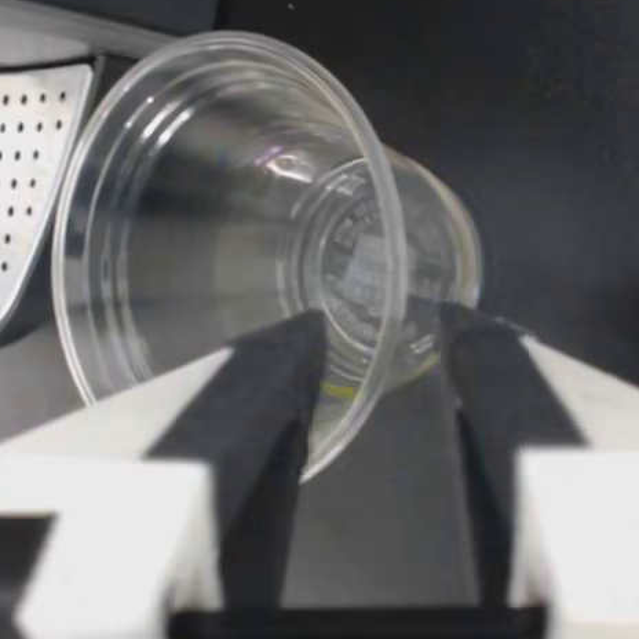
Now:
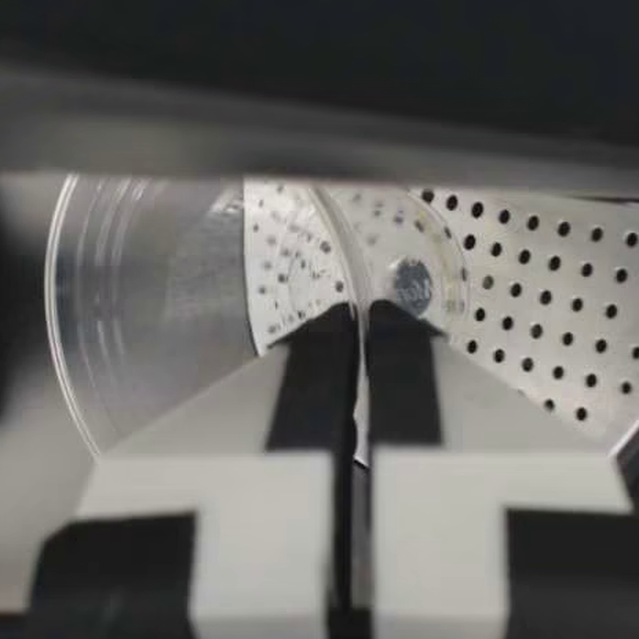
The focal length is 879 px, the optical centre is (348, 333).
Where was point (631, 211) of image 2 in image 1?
[20, 77]
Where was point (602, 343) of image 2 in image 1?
[18, 183]
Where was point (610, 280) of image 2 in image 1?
[14, 132]
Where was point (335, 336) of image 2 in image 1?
on the gripper
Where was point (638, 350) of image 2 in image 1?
[37, 183]
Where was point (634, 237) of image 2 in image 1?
[27, 98]
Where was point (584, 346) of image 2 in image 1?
[4, 186]
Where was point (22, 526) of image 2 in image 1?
out of view
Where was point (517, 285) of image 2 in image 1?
out of view
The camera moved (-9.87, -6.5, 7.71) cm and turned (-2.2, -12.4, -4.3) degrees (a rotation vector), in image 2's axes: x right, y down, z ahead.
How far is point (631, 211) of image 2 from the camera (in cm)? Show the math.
In image 1: (20, 77)
Lens distortion: small
With the camera's turn undone = (20, 77) rotated by (2.2, 12.4, 4.3) degrees = (241, 38)
Shift in x = 241 - 631 = -390 px
Pixels from centre = 241 - 348 = -107 px
Depth = (focal length * move right - pixels from centre * move ahead) / shift = (879 * (-9.87) - (-107) * 7.71) / (-390) = (-8675.73 - (-824.97)) / (-390) = -7850.76 / (-390) = 20.1 cm
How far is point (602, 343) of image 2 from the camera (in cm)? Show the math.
In image 1: (18, 183)
Lens distortion: small
With the camera's turn undone = (18, 183) rotated by (2.2, 12.4, 4.3) degrees = (232, 141)
Shift in x = 232 - 602 = -370 px
Pixels from centre = 232 - 348 = -116 px
Depth = (focal length * move right - pixels from centre * move ahead) / shift = (879 * (-9.87) - (-116) * 7.71) / (-370) = (-8675.73 - (-894.36)) / (-370) = -7781.37 / (-370) = 21.0 cm
